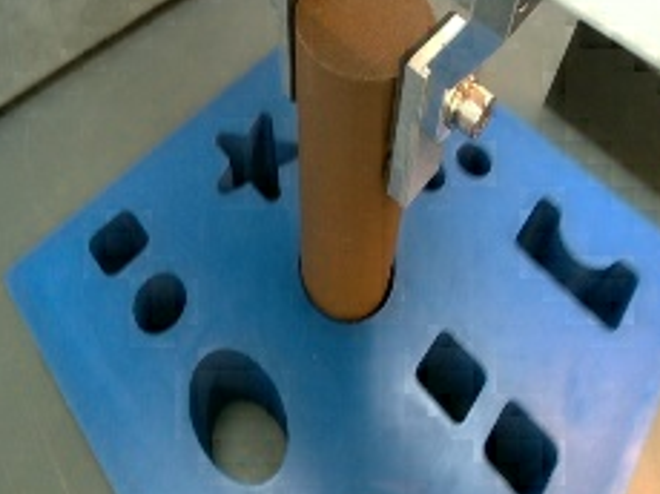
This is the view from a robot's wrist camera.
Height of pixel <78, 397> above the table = 5.0cm
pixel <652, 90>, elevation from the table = 4.6cm
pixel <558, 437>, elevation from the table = 4.9cm
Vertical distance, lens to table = 22.4cm
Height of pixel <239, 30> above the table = 0.0cm
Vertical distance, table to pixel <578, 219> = 4.9cm
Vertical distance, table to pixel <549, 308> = 4.9cm
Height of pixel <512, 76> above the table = 0.0cm
